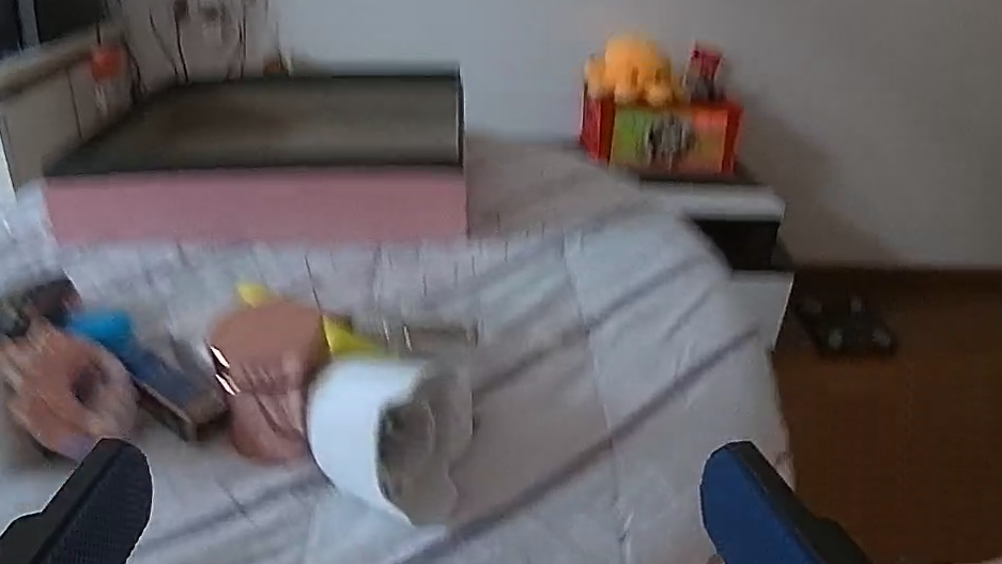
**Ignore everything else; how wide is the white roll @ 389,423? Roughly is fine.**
Best guess: 6cm.

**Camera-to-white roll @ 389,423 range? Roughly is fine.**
About 21cm.

